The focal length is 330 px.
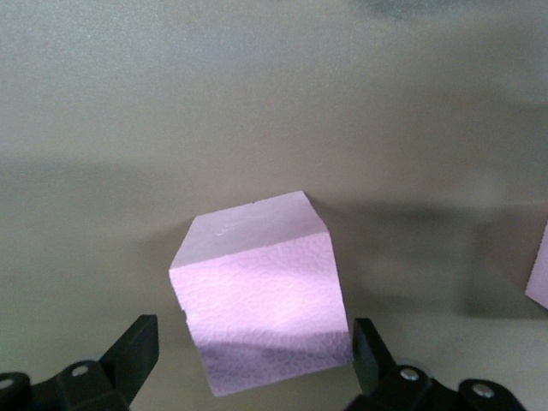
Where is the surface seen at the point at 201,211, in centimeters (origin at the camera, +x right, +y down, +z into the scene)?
(-3.9, 0.1, 17.4)

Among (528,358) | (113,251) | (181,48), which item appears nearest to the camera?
(181,48)

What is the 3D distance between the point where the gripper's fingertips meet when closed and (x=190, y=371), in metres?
0.065

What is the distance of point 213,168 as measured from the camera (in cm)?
16.9

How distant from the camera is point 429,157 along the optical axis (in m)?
0.177

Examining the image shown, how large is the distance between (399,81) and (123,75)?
0.134 m

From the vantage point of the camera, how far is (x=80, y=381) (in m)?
0.098

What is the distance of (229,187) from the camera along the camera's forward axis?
0.172 meters

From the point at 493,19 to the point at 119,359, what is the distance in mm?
222

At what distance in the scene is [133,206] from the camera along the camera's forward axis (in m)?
0.171

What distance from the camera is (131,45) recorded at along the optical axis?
151 millimetres

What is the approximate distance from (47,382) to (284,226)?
0.094 meters

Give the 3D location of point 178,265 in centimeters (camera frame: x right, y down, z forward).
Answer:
(-3.4, 2.0, 11.6)

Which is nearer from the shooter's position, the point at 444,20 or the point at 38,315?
the point at 444,20

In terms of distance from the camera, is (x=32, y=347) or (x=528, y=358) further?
(x=528, y=358)

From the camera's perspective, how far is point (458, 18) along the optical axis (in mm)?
160

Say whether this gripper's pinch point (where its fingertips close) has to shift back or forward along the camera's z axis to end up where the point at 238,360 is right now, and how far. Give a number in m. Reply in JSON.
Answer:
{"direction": "back", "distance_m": 0.039}

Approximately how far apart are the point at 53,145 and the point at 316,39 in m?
0.137

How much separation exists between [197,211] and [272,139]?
54mm

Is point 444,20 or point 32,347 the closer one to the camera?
point 444,20

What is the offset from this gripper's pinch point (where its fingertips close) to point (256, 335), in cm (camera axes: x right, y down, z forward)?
(0.3, -1.5, -4.1)

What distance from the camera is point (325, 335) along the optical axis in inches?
5.01

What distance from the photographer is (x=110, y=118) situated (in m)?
0.159

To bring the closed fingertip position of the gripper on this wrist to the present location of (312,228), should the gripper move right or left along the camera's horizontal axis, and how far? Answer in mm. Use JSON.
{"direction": "right", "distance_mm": 23}

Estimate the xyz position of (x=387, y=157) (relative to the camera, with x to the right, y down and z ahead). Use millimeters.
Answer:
(58, -27, 175)

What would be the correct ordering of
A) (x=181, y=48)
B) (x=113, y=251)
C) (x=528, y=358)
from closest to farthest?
(x=181, y=48), (x=113, y=251), (x=528, y=358)

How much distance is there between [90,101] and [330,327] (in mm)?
148
